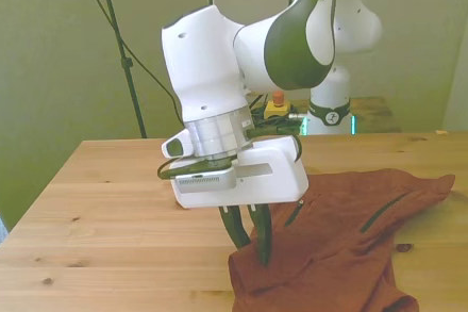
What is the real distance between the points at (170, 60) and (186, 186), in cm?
18.2
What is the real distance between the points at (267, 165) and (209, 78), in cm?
12.7
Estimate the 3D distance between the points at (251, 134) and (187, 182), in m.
0.129
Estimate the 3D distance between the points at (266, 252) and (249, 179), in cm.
11.4
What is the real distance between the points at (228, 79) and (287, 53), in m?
0.078
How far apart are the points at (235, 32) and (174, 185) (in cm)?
22.9
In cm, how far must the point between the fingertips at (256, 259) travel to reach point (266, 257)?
2.5
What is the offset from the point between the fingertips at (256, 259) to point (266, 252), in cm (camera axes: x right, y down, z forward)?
1.4, -1.3, -2.1
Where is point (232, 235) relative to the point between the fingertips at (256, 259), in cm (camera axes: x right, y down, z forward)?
-3.5, -3.5, -0.7
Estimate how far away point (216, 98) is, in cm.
51.0
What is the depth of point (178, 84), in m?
0.514
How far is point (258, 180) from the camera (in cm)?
53.5
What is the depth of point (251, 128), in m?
0.542
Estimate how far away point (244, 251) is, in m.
0.605
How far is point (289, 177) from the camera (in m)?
0.511
